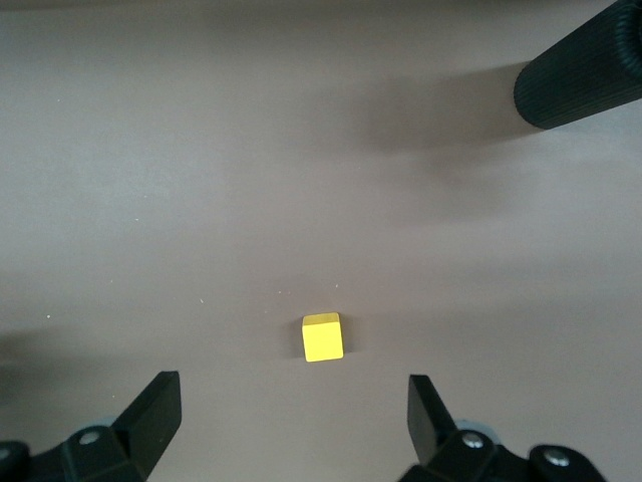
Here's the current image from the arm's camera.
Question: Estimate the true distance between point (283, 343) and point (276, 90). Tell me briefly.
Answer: As the crow flies, point (283, 343) to point (276, 90) is 34.9 centimeters.

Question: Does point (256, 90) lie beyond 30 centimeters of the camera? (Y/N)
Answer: Y

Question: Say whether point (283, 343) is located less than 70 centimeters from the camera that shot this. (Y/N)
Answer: Y

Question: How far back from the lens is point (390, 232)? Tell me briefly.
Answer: Looking through the camera, point (390, 232) is about 53.8 centimeters away.

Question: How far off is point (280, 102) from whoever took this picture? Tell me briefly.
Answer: Relative to the camera, point (280, 102) sits at a depth of 52.0 centimeters.

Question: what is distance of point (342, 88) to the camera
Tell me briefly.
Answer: Looking through the camera, point (342, 88) is about 51.8 centimeters away.

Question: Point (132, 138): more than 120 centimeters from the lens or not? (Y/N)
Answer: N

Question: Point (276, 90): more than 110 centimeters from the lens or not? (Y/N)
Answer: N

